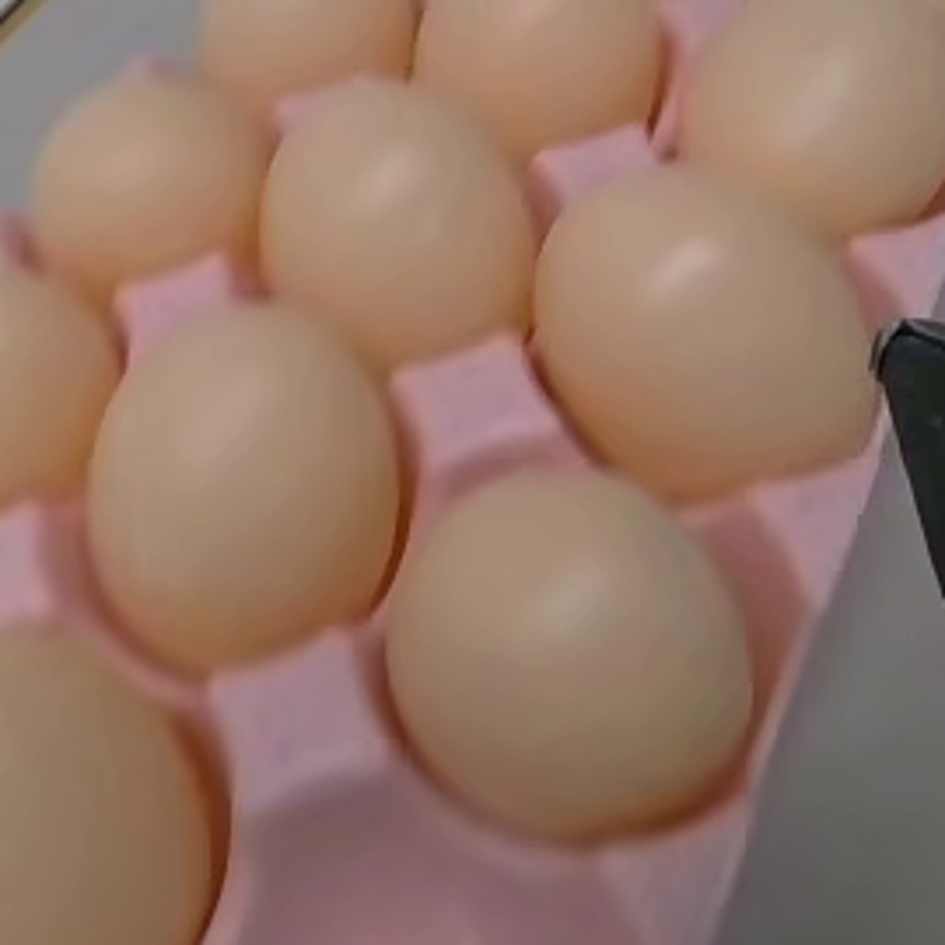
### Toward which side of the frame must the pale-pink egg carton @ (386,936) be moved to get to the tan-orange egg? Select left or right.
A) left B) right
B

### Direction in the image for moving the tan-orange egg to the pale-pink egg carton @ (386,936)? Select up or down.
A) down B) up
A

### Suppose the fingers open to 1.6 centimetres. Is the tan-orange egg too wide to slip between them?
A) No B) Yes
B

